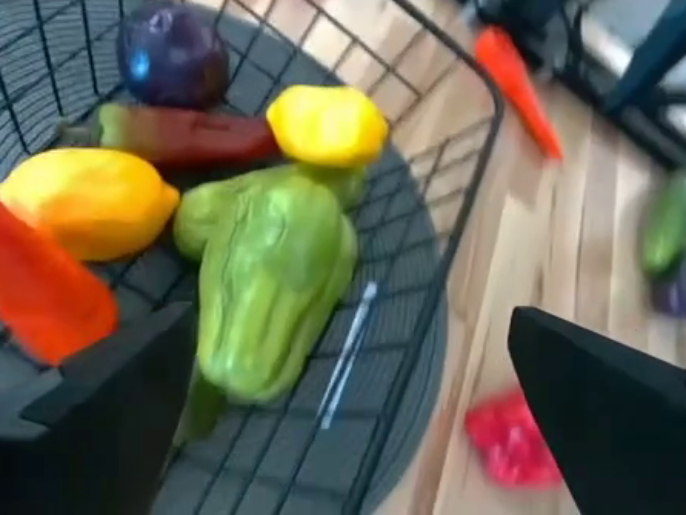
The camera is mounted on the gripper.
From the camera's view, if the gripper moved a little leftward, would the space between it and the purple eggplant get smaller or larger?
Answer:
smaller
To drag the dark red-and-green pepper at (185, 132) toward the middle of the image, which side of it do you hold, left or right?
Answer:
right
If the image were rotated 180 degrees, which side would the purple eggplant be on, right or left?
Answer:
right
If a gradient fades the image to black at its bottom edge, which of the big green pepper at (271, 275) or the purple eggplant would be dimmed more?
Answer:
the big green pepper
